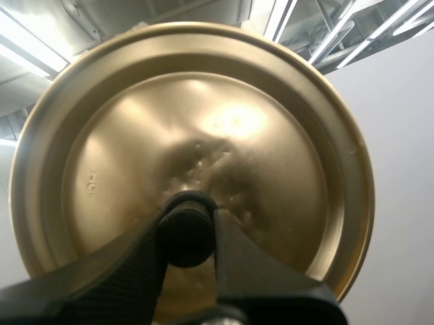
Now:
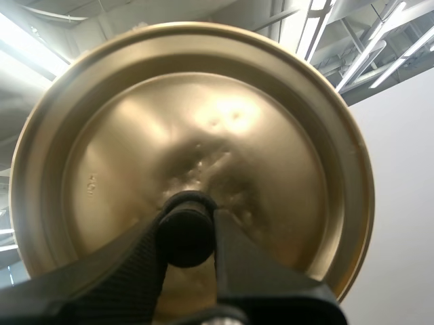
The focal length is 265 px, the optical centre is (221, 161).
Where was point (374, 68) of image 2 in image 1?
[341, 49]
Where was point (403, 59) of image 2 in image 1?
[368, 42]
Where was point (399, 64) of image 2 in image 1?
[364, 46]
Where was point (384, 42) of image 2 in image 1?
[353, 23]
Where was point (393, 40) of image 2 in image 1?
[361, 21]
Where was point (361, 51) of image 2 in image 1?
[330, 29]
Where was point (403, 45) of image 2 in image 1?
[369, 27]
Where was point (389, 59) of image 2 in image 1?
[356, 40]
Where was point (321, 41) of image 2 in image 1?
[292, 16]
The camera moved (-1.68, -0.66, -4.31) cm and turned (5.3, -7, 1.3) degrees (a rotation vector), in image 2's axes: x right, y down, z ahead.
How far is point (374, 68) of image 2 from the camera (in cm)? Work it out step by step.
Same point in image 1: (341, 49)
Lens distortion: small
Corrected for the turn = (341, 49) rotated by (-5.3, 7, -1.3) degrees = (375, 68)
Disparity in x = 375 − 374 = 1 px, too small to triangulate
Depth by eye ≈ 496.8 cm
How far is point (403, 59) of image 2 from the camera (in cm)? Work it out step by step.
Same point in image 1: (368, 42)
Lens distortion: small
Corrected for the turn = (368, 42) rotated by (-5.3, 7, -1.3) degrees = (404, 59)
Disparity in x = 404 − 403 = 1 px, too small to triangulate
Depth by eye ≈ 472.6 cm
